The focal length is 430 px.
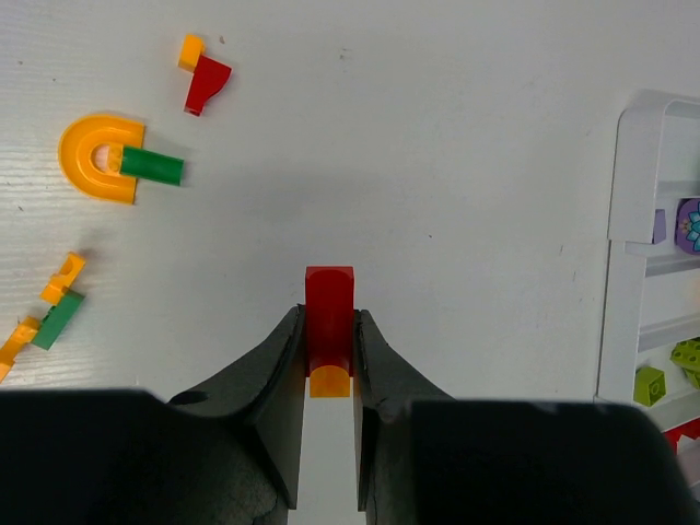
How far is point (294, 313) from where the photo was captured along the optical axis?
0.134 m

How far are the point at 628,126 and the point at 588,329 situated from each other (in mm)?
210

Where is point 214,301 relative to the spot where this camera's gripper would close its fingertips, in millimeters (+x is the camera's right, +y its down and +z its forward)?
(-83, 6, 136)

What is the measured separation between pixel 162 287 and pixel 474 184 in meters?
0.255

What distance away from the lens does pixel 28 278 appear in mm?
240

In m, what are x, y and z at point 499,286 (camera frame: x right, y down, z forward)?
(0.137, 0.019, 0.390)

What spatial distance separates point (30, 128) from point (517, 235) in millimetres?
368

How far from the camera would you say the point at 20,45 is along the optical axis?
0.223 m

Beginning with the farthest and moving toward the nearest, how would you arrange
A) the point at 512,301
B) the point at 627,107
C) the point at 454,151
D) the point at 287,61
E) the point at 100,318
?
the point at 627,107, the point at 512,301, the point at 454,151, the point at 287,61, the point at 100,318

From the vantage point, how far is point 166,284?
0.271 m

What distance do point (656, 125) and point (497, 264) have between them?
0.203 metres

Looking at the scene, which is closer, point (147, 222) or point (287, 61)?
point (147, 222)

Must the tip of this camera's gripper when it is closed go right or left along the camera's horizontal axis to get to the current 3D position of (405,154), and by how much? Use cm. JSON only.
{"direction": "right", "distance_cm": 4.9}

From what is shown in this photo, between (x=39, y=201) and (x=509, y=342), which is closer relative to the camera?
(x=39, y=201)

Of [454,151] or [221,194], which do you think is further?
[454,151]

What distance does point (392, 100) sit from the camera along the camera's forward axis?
318 mm

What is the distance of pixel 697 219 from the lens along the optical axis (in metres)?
0.461

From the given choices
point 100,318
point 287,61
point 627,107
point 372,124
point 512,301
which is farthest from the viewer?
point 627,107

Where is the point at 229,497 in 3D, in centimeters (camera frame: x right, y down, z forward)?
(-1.3, 2.6, 4.7)

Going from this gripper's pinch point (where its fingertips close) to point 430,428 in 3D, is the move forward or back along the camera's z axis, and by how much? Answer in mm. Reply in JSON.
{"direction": "back", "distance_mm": 117}

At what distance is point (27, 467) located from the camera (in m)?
0.031

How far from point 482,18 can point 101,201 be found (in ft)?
1.028

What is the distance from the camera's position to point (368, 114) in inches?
12.26

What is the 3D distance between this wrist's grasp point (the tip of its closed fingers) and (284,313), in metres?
0.164

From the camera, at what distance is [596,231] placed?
0.435m

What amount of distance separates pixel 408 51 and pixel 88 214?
0.246 meters

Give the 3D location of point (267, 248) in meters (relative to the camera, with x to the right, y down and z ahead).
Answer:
(-0.056, -0.011, 0.295)
